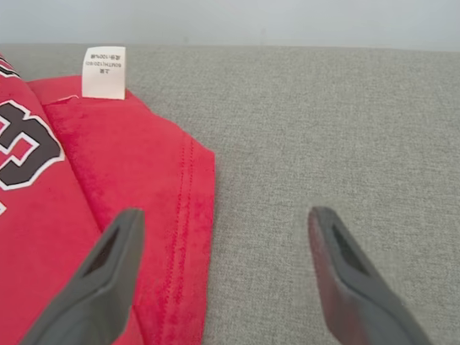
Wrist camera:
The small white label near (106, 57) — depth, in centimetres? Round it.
Roughly 24 cm.
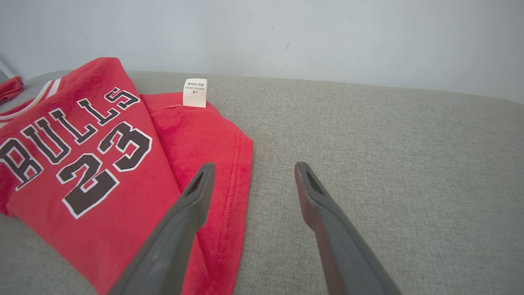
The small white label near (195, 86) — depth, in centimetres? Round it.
Roughly 21 cm.
